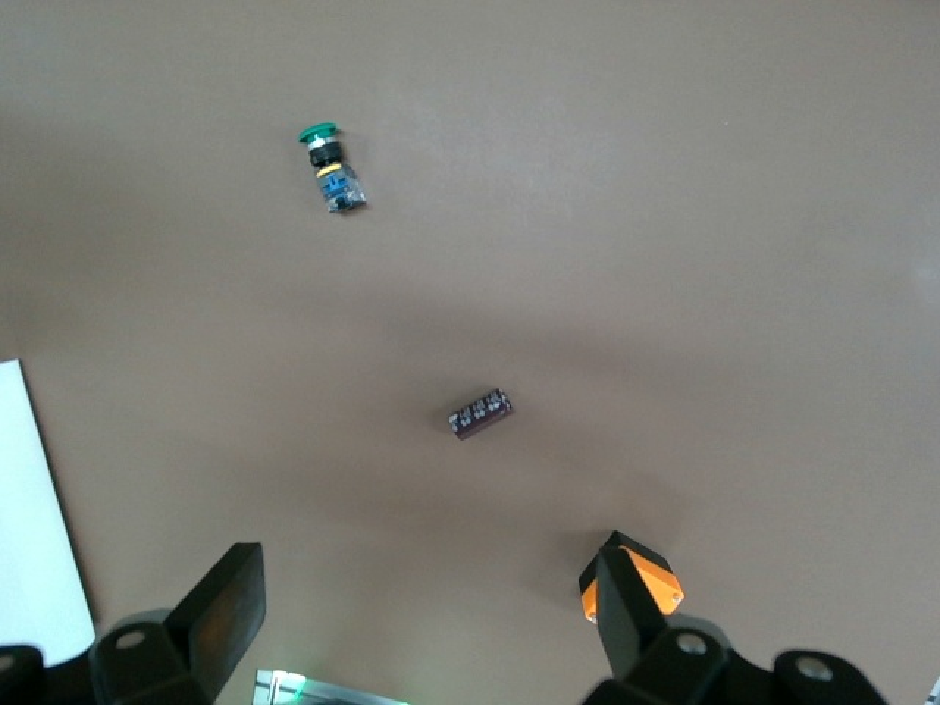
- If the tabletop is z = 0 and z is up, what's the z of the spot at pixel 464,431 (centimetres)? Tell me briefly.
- Relative to the tabletop, the height of the spot at pixel 464,431 is 2.3 cm.
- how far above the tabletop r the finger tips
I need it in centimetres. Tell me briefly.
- To bring its tips level with the tabletop, the hand must descend 43.2 cm.
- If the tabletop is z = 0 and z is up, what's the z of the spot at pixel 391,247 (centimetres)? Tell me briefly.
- The spot at pixel 391,247 is 0.0 cm above the tabletop.
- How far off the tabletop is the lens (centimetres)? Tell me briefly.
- The lens's height over the tabletop is 57.8 cm.
